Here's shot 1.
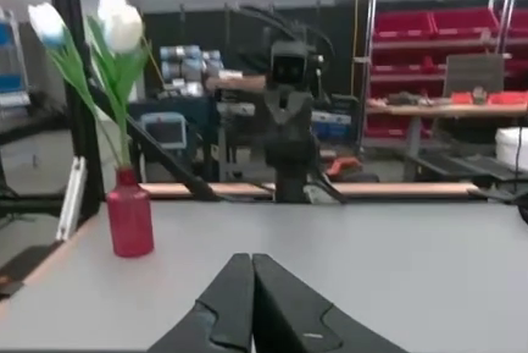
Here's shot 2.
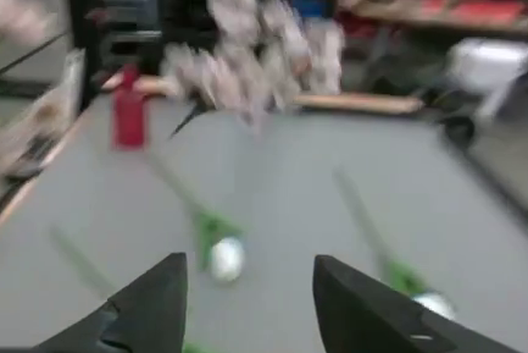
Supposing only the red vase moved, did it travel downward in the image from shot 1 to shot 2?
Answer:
No.
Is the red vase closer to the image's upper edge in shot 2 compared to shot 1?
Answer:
Yes.
